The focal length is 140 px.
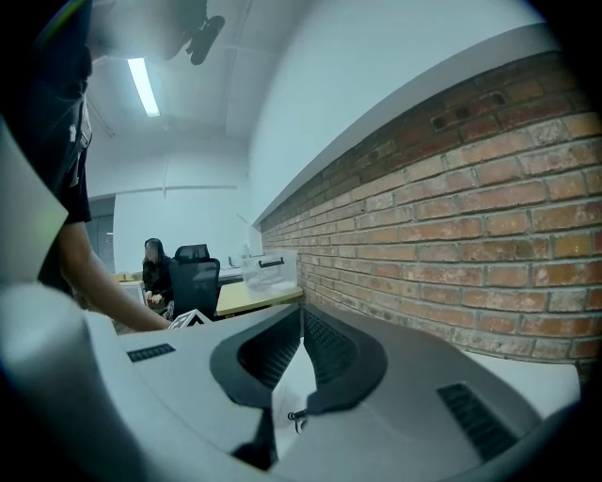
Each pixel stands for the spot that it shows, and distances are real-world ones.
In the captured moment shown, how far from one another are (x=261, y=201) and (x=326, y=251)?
952mm

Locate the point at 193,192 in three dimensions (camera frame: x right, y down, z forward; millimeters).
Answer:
(-1751, -715, 1919)

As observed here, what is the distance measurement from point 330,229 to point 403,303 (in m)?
0.453

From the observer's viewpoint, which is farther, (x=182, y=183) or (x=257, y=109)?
(x=182, y=183)

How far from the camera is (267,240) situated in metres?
1.909

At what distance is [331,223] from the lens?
0.694 meters

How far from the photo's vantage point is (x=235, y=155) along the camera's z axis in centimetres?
223.3

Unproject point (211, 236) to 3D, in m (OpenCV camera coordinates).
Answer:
(-1.434, 0.001, 2.034)

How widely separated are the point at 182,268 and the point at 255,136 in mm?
1862

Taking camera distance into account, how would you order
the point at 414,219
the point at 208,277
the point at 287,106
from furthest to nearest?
the point at 208,277, the point at 287,106, the point at 414,219

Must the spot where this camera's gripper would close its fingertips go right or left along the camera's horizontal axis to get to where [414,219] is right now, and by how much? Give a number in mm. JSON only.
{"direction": "right", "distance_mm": 335}

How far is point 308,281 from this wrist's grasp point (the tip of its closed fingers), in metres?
0.875

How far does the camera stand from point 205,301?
3.673 feet

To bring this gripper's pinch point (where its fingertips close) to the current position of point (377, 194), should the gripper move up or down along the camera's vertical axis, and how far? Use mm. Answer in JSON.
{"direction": "up", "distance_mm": 202}

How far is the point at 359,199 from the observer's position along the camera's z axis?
1.727 feet

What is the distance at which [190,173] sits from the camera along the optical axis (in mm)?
1887

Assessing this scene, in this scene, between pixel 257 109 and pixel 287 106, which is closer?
pixel 287 106

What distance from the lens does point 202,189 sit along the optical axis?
1992 millimetres

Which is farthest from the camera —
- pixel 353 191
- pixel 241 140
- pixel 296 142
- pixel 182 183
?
pixel 241 140

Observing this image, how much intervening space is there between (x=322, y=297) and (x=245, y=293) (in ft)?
1.976

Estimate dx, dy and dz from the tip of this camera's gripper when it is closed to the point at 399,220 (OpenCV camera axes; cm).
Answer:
(31.3, -10.3, 28.5)

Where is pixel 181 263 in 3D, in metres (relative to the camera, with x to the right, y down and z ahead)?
(-1.146, 0.252, 1.102)

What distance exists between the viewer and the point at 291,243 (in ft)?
3.829

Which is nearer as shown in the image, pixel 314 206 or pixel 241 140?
pixel 314 206

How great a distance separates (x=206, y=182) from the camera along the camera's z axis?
2.017 meters

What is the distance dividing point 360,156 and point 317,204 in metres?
0.359

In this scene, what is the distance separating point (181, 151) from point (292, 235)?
8.445 ft
